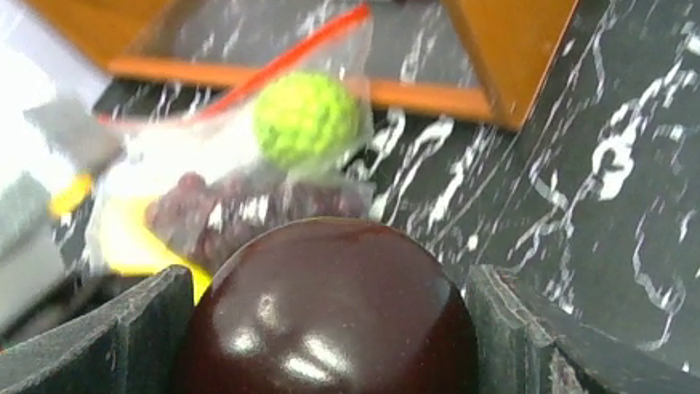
what is distance of the wooden rack to the camera
Tell me briefly. -> Looks like 15.2 inches.
For the log: distance between the bumpy lime-green ball near <305, 112> and the wooden rack near <511, 16>? Answer in a sentence. -> It's about 5.9 inches.
From this photo, how wide is the bumpy lime-green ball? Answer in a sentence. -> It's about 2.9 inches across.
